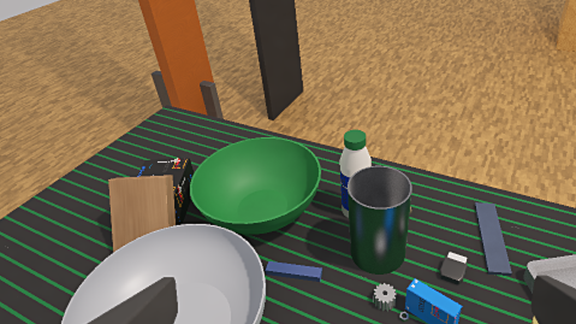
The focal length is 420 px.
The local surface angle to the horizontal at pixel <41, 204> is 0 degrees.
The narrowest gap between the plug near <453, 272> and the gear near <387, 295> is 65 millimeters.
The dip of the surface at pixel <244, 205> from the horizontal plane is 1 degree.
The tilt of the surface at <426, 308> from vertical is 1 degree.
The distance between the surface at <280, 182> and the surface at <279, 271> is 175 millimeters.
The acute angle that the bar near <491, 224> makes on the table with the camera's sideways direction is 78 degrees.
